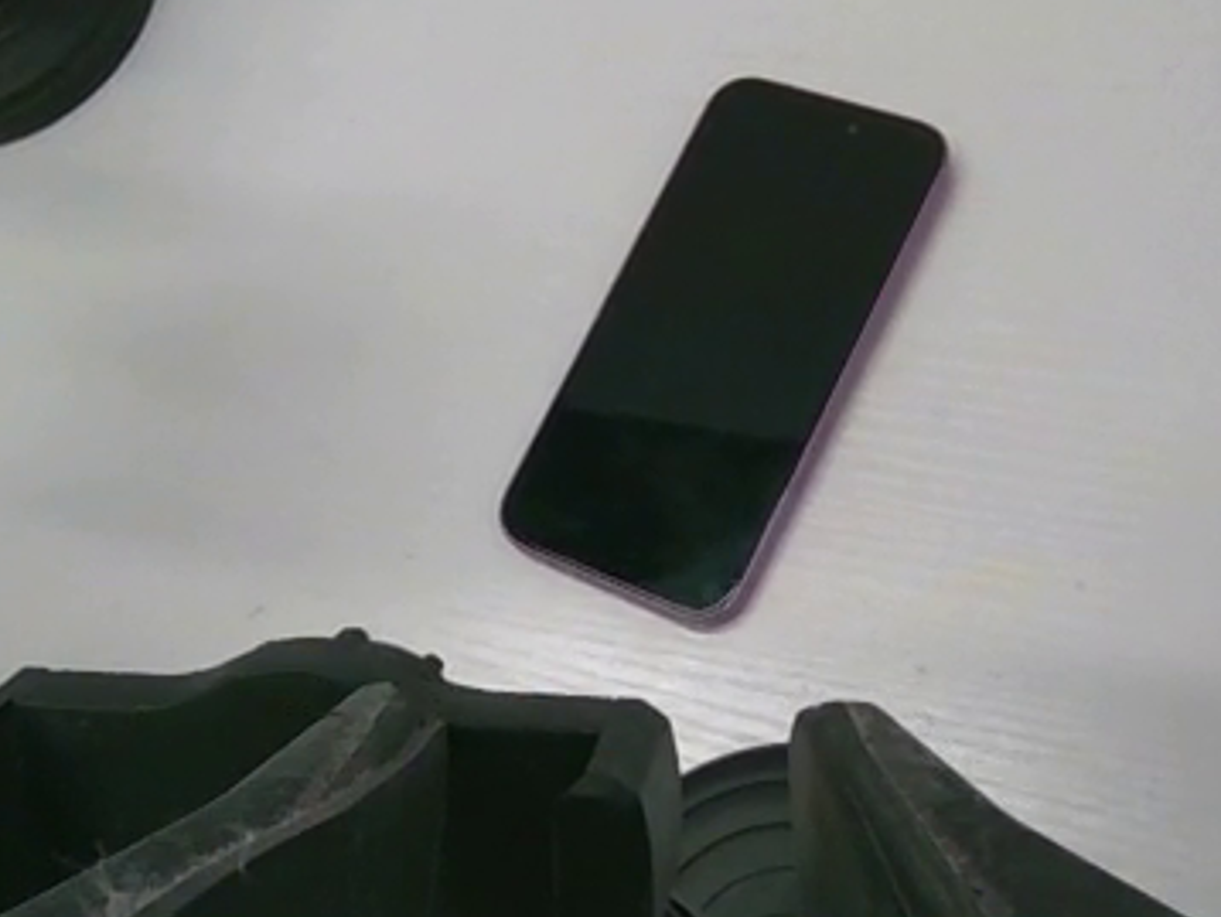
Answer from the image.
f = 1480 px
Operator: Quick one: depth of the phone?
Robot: Roughly 37.9 cm from the viewpoint.
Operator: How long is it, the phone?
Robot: 14.6 cm or so.
